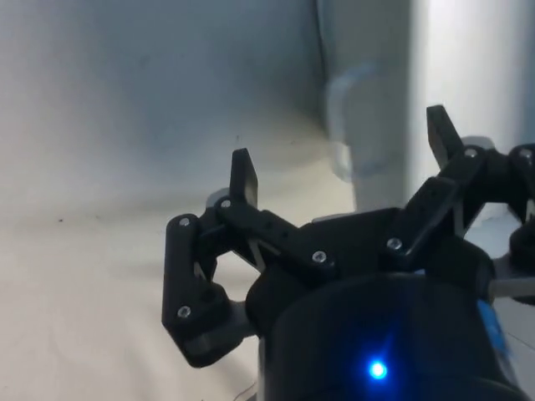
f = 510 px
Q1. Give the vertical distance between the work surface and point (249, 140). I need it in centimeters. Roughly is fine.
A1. Approximately 0 centimeters.

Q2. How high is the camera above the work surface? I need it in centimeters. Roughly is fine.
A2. Approximately 45 centimeters.

